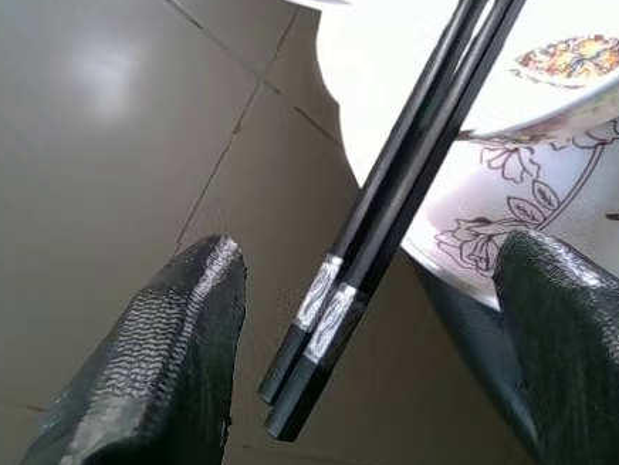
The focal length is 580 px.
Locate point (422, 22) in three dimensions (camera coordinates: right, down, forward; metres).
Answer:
(0.040, -0.075, 0.202)

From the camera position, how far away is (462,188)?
19.3cm

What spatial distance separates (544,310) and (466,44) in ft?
0.250

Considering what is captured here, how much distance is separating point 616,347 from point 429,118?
0.076 metres

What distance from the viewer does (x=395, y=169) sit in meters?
0.126

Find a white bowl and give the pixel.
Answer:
(577,7)

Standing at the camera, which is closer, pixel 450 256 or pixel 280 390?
pixel 280 390

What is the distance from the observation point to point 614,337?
0.067 metres

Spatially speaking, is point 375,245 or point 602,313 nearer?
point 602,313

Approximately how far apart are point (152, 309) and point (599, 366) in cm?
5.4

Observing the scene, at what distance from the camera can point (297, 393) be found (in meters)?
0.114

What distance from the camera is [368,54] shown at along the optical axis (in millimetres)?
208

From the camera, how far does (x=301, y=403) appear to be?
0.115 metres

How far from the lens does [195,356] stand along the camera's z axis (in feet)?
0.226

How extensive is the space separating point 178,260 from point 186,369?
0.084ft

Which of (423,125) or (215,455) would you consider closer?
(215,455)

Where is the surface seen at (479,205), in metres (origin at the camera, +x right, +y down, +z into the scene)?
(0.056, -0.009, 0.189)

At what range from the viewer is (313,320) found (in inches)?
4.73
